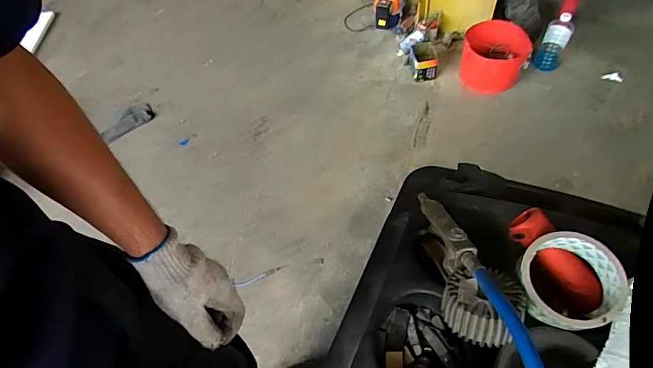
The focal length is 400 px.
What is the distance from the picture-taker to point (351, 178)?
1.60 metres

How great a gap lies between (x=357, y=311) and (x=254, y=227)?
1.08m

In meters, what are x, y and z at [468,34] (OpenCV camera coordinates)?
(0.626, -0.657, 1.777)

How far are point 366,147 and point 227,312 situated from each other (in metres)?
1.31

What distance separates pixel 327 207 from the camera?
154.0cm

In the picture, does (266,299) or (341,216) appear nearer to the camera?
(266,299)

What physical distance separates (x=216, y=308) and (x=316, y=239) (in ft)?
3.21

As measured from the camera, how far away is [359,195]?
5.117 ft

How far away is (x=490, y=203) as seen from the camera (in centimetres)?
49.0

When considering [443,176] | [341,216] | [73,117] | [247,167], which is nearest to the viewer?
[73,117]

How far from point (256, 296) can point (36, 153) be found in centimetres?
104.6

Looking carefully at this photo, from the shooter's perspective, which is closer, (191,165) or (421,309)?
(421,309)

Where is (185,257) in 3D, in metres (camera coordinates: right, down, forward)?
(-0.156, 0.081, 0.446)

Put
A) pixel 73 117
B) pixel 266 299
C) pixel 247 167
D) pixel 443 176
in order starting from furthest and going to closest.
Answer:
pixel 247 167 > pixel 266 299 > pixel 443 176 > pixel 73 117

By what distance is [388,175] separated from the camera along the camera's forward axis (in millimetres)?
1589

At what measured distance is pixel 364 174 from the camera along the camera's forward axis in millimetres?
1614

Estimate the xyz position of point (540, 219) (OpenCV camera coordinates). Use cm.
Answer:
(22.4, 3.7, 42.3)

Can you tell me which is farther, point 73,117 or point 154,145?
point 154,145

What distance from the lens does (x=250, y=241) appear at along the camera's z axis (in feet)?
4.77

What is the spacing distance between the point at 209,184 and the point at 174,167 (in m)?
0.21

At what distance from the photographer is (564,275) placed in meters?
0.42

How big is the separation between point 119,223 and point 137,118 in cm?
172.9

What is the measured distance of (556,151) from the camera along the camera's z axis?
162.6 centimetres
